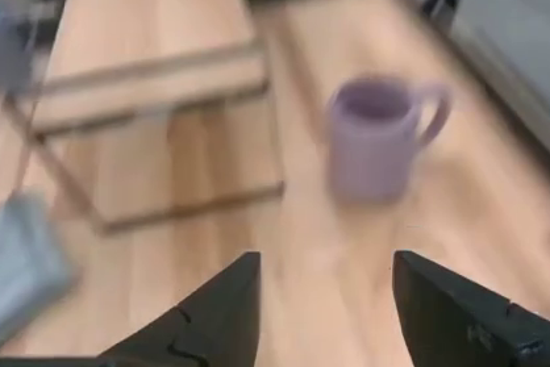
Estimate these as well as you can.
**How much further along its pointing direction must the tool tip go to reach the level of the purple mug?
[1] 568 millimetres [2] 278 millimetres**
2

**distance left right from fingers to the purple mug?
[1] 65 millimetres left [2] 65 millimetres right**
2

